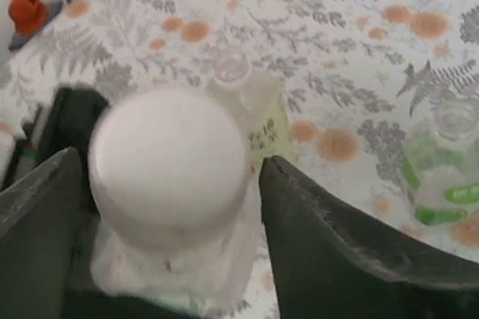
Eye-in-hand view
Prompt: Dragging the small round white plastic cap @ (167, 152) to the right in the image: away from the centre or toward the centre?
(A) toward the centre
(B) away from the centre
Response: (A)

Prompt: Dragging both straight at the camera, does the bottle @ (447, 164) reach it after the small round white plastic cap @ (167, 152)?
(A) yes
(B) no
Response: (A)

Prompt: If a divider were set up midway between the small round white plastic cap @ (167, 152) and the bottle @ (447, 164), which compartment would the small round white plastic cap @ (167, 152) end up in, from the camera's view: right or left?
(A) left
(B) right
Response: (A)

